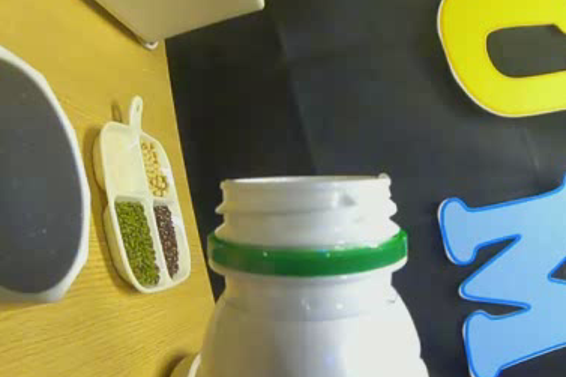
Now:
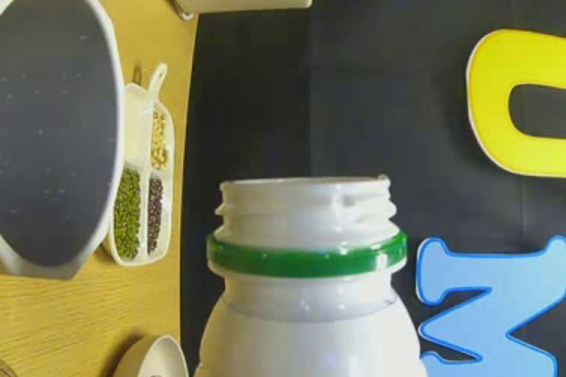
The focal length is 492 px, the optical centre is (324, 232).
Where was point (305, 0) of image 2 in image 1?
[258, 2]
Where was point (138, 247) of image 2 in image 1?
[159, 272]
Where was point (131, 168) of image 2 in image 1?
[131, 201]
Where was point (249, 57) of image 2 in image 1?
[224, 68]
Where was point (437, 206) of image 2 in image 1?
[445, 166]
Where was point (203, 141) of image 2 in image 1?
[201, 159]
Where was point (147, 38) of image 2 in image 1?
[116, 75]
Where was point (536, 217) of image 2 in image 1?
[546, 154]
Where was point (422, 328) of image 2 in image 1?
[467, 290]
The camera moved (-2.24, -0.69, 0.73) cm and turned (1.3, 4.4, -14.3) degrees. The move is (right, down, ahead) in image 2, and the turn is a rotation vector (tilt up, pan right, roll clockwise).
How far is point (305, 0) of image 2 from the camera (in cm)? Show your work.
Match in image 1: (258, 2)
Lens distortion: too large to triangulate
Estimated depth ≈ 59.5 cm
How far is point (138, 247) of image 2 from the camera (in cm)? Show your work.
Match in image 1: (159, 272)
Lens distortion: too large to triangulate
Estimated depth ≈ 40.0 cm
